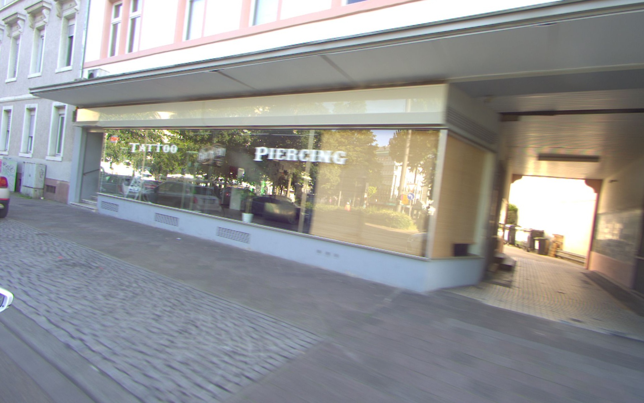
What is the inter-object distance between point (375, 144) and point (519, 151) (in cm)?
631

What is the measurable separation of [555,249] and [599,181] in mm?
5446

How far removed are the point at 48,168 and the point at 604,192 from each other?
889 inches

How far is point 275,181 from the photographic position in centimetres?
1520

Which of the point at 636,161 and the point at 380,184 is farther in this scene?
the point at 636,161

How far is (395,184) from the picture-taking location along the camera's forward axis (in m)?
6.04

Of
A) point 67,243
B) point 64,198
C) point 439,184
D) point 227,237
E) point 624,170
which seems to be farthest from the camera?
point 64,198

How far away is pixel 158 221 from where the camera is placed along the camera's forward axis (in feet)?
31.8

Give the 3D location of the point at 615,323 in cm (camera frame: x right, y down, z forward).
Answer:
(469, 175, 532)

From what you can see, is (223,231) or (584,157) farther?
(584,157)

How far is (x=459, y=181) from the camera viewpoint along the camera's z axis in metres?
6.30

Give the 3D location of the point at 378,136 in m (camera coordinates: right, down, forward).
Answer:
(1.06, -1.37, 6.37)

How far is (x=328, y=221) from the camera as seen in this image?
22.5 feet

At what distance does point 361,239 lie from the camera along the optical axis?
6354 millimetres

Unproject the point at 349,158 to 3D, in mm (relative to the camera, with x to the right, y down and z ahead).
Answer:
(515, -1010, 6695)

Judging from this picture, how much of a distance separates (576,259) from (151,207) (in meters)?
18.0

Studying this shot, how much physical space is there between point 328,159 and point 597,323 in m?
5.25

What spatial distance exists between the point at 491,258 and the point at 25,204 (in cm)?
1504

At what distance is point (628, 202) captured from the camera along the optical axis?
9.78 meters

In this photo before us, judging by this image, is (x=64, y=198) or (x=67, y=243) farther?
(x=64, y=198)

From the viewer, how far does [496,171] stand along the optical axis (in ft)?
25.5

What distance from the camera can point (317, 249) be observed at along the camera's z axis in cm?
681

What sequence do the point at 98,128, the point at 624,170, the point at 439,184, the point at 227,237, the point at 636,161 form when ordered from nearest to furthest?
the point at 439,184 < the point at 227,237 < the point at 636,161 < the point at 624,170 < the point at 98,128
